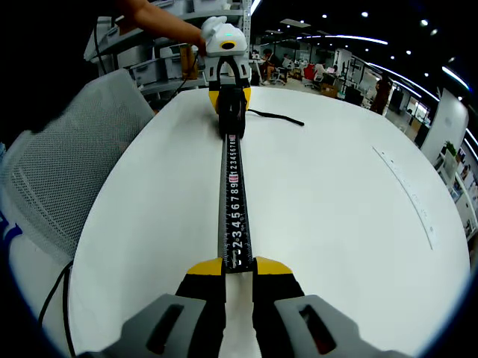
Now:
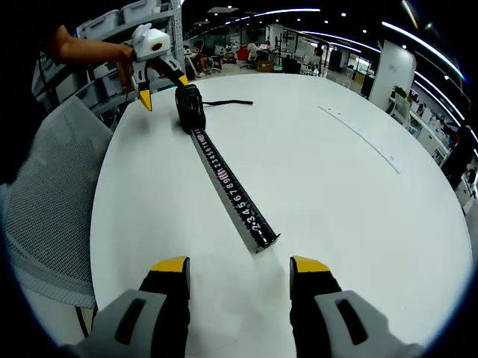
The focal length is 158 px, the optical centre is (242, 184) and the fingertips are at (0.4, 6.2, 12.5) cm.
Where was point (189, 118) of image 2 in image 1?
[227, 121]
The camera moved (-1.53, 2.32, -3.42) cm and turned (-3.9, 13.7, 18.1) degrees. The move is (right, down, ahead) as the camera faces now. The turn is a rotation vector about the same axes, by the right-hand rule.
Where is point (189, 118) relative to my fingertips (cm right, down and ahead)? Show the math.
In image 1: (227, 121)
Lens distortion: too large to triangulate
Depth by eye ≈ 25.6 cm
Right of the camera ≈ -9.5 cm
Down from the camera ≈ -11.9 cm
From the fingertips = (right, down, depth) − fingertips = (-9.5, -11.9, 25.6) − (0.4, 6.2, 12.5) = (-9.9, -18.1, 13.1) cm
Between the fingers? no
